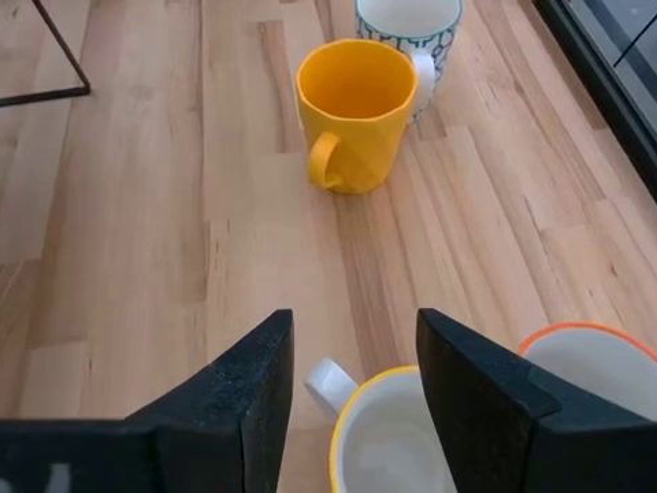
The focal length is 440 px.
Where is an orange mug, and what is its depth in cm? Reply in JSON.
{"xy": [355, 102], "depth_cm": 37.8}
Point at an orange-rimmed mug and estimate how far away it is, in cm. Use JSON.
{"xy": [596, 377], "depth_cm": 22.9}
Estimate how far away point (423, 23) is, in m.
0.346
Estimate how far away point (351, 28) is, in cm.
51.1
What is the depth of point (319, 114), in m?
0.311
